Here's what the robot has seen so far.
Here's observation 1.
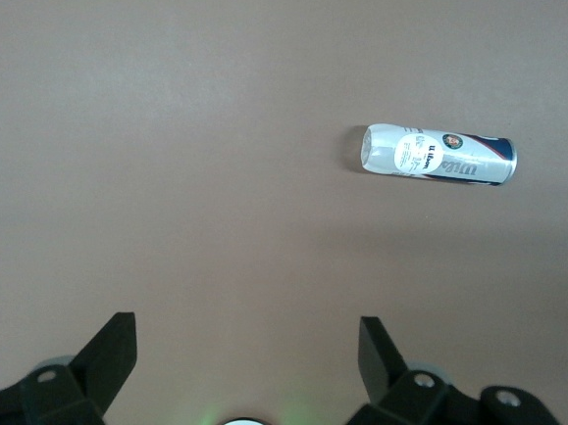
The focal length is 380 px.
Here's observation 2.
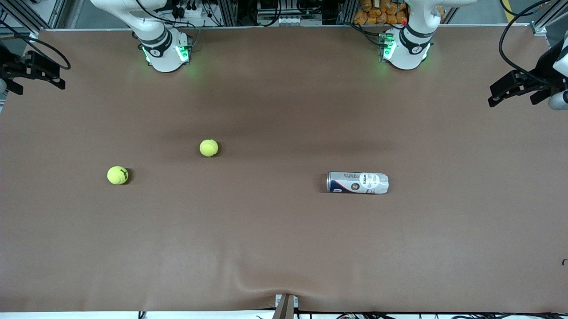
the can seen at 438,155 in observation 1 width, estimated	6.9 cm
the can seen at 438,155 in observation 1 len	22.3 cm
